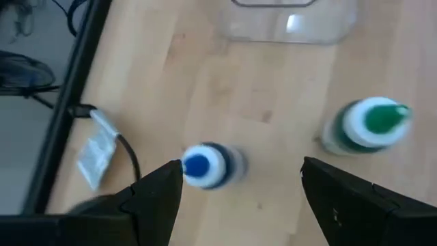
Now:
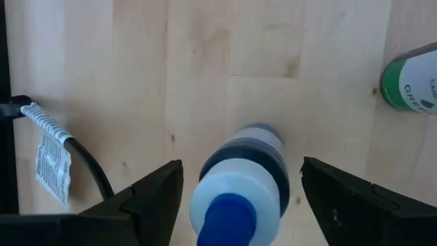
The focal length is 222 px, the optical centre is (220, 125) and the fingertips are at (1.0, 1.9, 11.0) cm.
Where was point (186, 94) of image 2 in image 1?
[198, 121]
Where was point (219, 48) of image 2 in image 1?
[225, 96]
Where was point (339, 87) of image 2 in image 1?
[294, 133]
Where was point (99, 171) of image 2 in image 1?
[135, 159]
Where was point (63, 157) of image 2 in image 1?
[108, 148]
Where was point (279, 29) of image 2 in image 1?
[262, 91]
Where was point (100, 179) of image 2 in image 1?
[135, 165]
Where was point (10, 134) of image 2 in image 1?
[70, 129]
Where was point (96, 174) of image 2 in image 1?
[133, 161]
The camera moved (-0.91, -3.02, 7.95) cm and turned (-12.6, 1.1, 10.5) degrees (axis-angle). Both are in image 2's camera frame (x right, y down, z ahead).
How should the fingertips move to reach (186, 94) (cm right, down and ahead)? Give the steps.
Match in image 1: (198, 121)
Lens distortion: small
Corrected for the turn = (198, 121) rotated by (12.6, -1.1, -10.5) degrees = (188, 76)
Disparity in y = 76 - 94 = -18 px
Pixels from centre = 76 - 125 = -49 px
Depth = (focal length * move down - pixels from centre * move ahead) / disparity = (222 * (-3.02) - (-49) * 7.95) / (-18) = (-670.44 - (-389.55)) / (-18) = -280.89 / (-18) = 15.6 cm
Right of the camera = (x - centre x) * depth / focal length = (186 - 220) * 15.6 / 222 = -2.4 cm
Down from the camera = (y - centre y) * depth / focal length = (94 - 125) * 15.6 / 222 = -2.2 cm
Offset = (right, down, depth) - fingertips = (-2.4, -2.2, 15.6) - (1.0, 1.9, 11.0) = (-3.4, -4.1, 4.6) cm
Would the fingertips close on that exact spot? no
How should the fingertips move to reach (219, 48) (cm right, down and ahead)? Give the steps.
Match in image 1: (225, 96)
Lens distortion: small
Corrected for the turn = (225, 96) rotated by (12.6, -1.1, -10.5) degrees = (211, 44)
Disparity in x = 211 - 219 = -8 px, too small to triangulate
Depth ≈ 15.4 cm
Right of the camera = (x - centre x) * depth / focal length = (219 - 220) * 15.4 / 222 = -0.1 cm
Down from the camera = (y - centre y) * depth / focal length = (48 - 125) * 15.4 / 222 = -5.3 cm
Offset = (right, down, depth) - fingertips = (-0.1, -5.3, 15.4) - (1.0, 1.9, 11.0) = (-1.1, -7.2, 4.4) cm
Would the fingertips close on that exact spot? no
